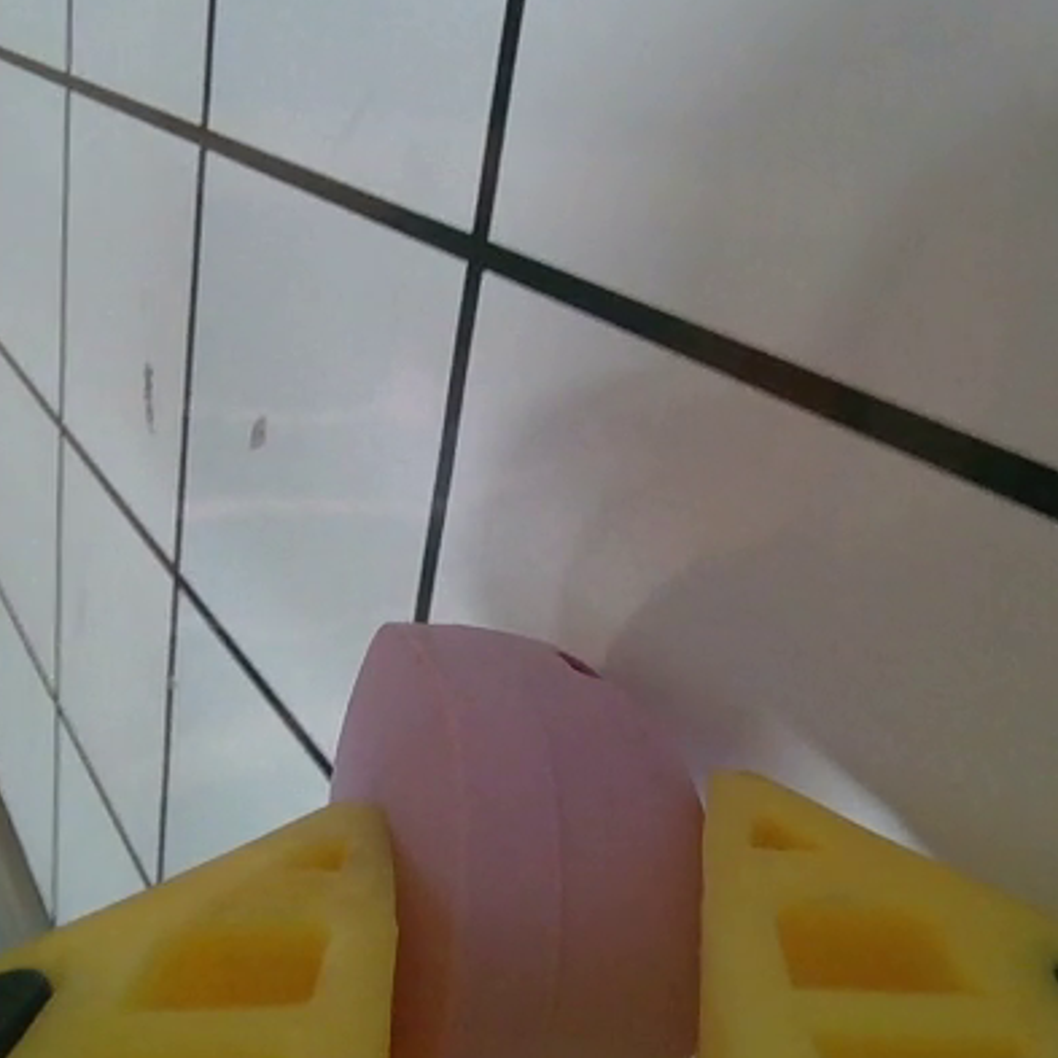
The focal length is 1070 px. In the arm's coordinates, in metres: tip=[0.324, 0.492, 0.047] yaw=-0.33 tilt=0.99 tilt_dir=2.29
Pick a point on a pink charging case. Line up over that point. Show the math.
Pink charging case: at (531, 884)
Spot straight below the gripper: (765, 784)
Error right in the picture ≈ 0.009 m, after correcting for the viewing angle (in raw pixels, the point is left of the landing spot)
Error up in the picture ≈ 0.003 m
Picture right, in the arm's axes = (cos(yaw), sin(yaw)) = (cos(-0.33), sin(-0.33)) = (0.946, -0.324)
Picture up, in the arm's axes = (-sin(yaw), cos(yaw)) = (0.324, 0.946)
Move = error right × picture right + error up × picture up = 0.009 × (0.946, -0.324) + 0.003 × (0.324, 0.946) = (0.009, 0.000) m
New position = tip + move = (0.324, 0.492) + (0.009, 0.000) = (0.333, 0.492) m
Distance to move = √(0.009² + 0.000²) = 0.009 m
Lined up to begin with (within 0.02 m)? 0.009 < 0.02, so yes
